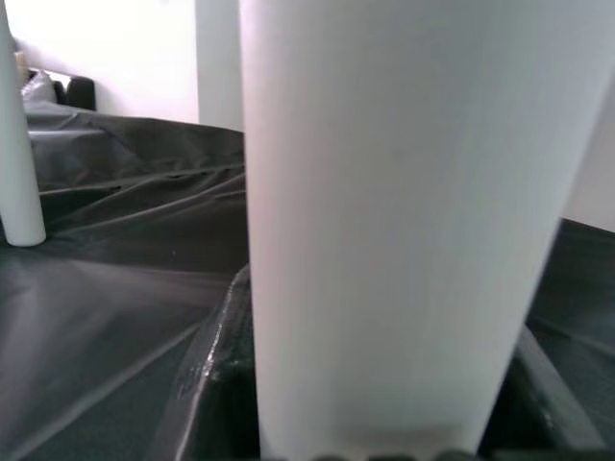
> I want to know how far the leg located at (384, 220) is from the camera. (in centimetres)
About 5.3 centimetres from the camera.
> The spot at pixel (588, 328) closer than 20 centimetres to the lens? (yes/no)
No
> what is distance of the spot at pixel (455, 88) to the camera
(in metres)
Depth: 0.046 metres.
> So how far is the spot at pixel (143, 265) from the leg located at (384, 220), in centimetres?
37.1 centimetres or so.
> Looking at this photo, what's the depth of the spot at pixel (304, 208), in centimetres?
The depth is 5.5 centimetres.
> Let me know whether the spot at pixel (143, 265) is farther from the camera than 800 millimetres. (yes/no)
No
